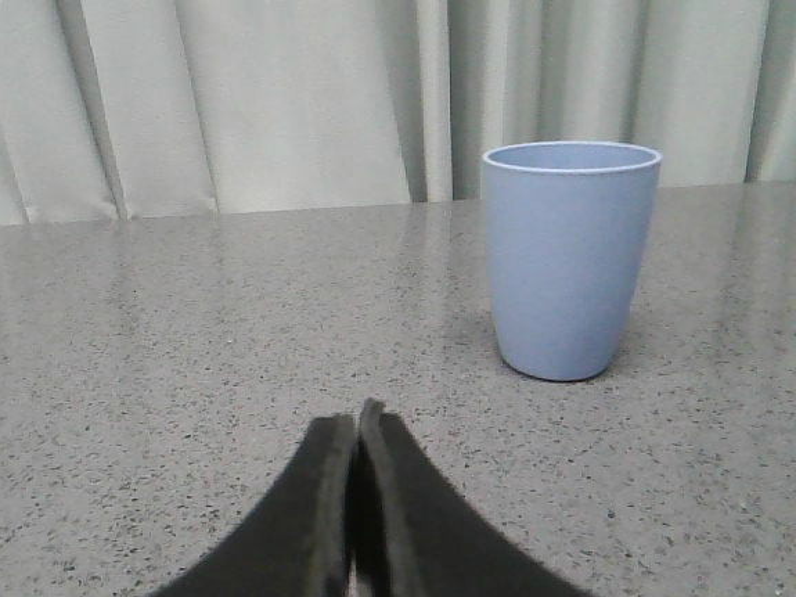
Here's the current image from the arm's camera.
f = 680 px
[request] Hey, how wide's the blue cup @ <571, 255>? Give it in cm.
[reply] 6.9 centimeters
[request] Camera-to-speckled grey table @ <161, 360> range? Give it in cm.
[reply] 37.2 centimeters
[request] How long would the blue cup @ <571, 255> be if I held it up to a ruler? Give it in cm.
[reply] 12.1 centimeters
